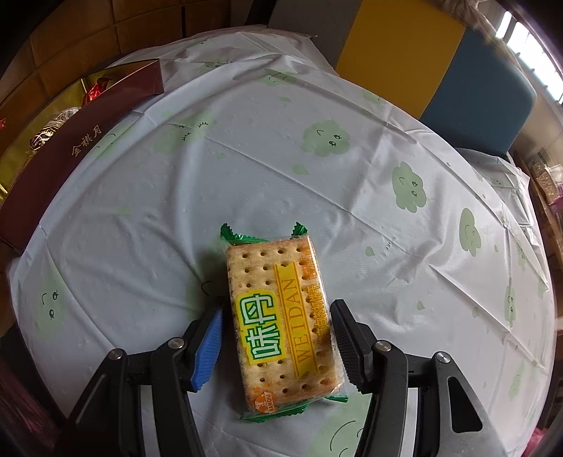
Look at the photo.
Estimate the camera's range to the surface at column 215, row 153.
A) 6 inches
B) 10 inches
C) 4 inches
A
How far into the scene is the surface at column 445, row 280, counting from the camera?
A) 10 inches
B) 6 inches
B
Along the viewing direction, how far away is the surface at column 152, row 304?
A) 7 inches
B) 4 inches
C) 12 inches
B
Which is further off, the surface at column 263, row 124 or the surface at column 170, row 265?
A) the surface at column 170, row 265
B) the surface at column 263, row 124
B
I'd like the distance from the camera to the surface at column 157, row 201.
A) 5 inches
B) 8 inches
A
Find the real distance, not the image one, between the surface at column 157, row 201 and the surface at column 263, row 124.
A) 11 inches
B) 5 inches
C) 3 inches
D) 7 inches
B
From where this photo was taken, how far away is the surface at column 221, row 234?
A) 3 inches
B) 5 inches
B
